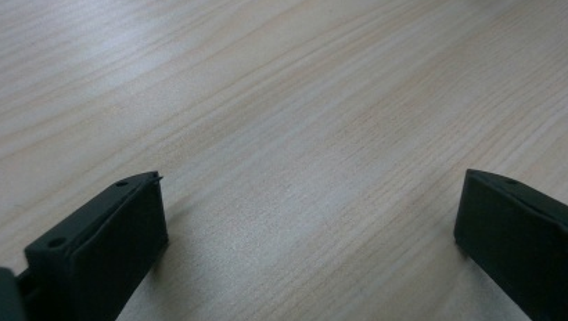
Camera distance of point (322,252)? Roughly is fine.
around 4 inches
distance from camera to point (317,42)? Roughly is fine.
around 5 inches
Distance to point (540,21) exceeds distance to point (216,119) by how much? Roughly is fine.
around 1 inch
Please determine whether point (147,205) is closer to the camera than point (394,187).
yes
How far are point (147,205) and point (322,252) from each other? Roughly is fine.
around 2 inches
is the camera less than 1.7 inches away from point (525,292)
no
